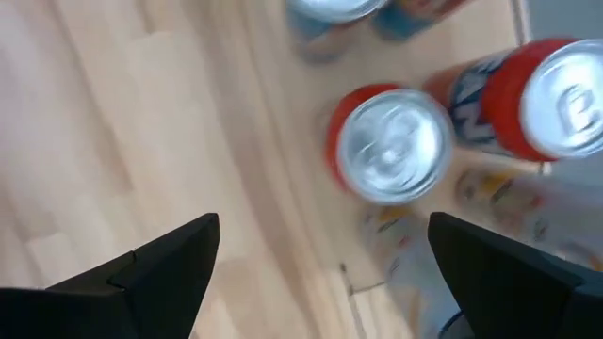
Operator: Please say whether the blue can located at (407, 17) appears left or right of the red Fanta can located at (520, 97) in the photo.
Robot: left
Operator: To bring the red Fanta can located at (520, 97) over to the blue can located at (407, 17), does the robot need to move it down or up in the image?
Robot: up
